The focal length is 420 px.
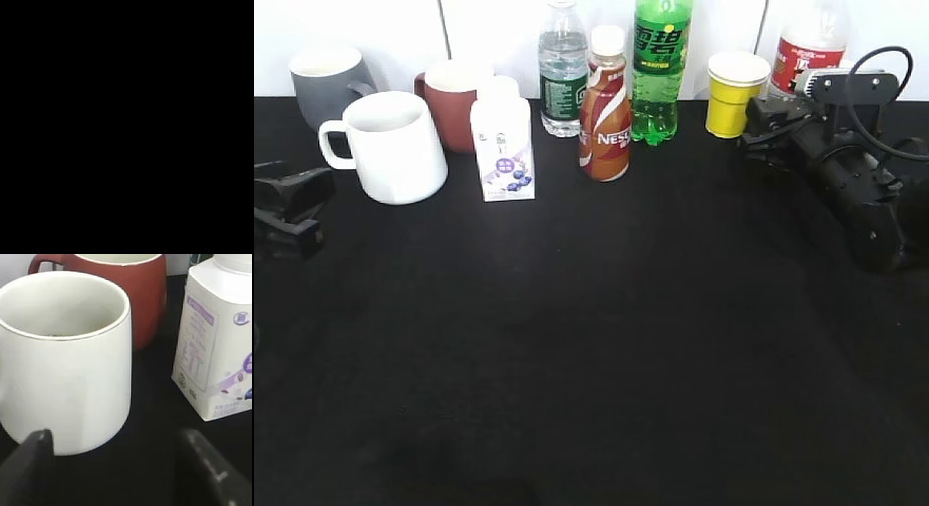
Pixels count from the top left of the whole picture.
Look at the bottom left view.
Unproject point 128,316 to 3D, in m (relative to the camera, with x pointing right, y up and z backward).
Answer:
(0.001, 0.037, -0.247)

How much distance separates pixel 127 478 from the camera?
250 mm

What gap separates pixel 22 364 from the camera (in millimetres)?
228

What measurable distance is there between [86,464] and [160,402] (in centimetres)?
7.5

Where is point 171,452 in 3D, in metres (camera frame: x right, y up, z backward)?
(0.028, -0.045, -0.268)

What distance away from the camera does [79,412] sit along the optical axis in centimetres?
24.5

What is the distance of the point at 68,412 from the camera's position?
243 mm

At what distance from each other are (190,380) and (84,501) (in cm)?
11.3

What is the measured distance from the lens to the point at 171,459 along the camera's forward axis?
0.264m

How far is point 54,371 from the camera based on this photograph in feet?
0.743

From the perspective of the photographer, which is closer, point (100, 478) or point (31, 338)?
point (31, 338)

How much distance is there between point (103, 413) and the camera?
0.255 meters

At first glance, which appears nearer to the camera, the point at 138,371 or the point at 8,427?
the point at 8,427

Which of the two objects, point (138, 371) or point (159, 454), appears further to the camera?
point (138, 371)

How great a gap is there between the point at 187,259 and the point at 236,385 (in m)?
0.232

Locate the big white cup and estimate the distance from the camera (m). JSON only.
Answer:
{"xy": [62, 362], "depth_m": 0.224}

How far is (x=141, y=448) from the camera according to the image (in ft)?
0.882

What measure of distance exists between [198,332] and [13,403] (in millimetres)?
126
